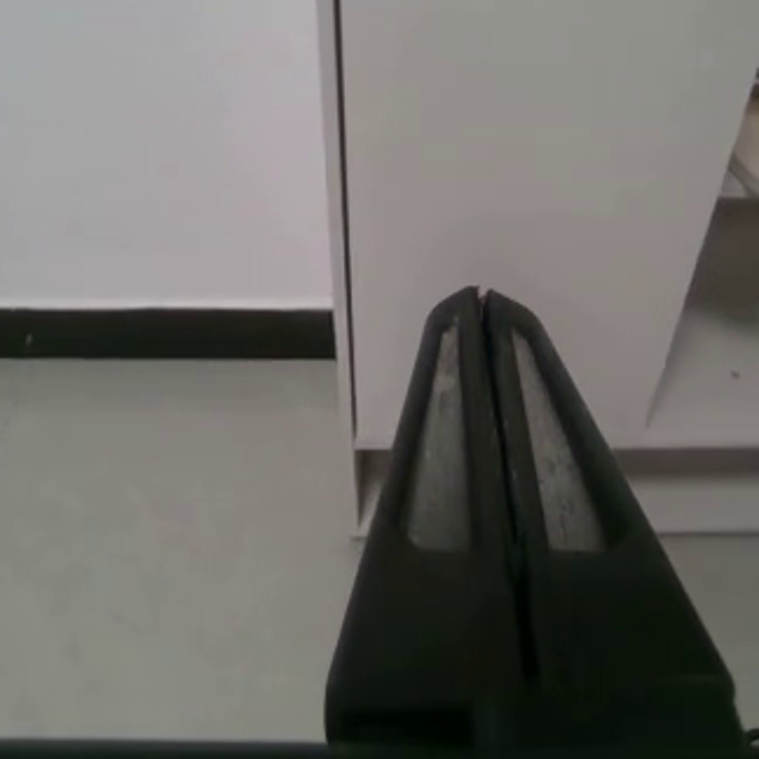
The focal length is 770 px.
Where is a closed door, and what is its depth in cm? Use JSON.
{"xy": [563, 130], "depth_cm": 45.8}
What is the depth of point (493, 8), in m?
0.41
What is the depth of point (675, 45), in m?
0.43
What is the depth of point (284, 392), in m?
0.88
